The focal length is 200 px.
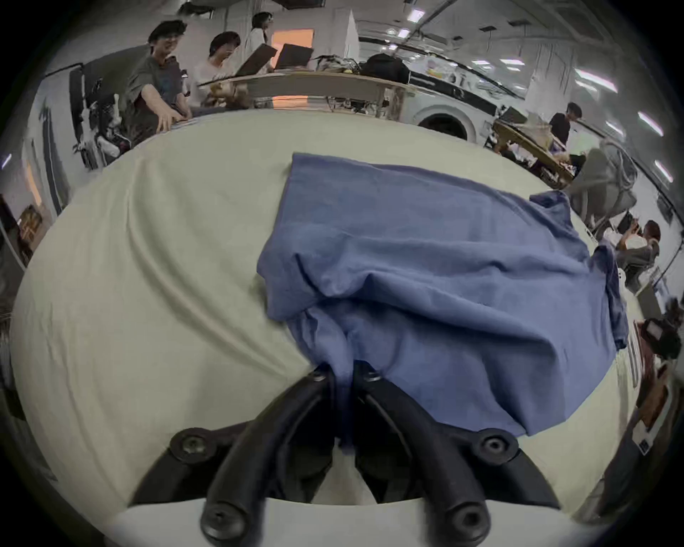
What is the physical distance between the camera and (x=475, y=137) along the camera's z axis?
0.895 meters

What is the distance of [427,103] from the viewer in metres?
0.803

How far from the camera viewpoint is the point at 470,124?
0.835 m

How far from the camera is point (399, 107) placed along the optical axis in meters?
0.862

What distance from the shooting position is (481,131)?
0.847m

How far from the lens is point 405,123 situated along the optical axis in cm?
92.8

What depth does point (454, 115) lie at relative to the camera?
82.5 centimetres

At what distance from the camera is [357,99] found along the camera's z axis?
0.820 metres
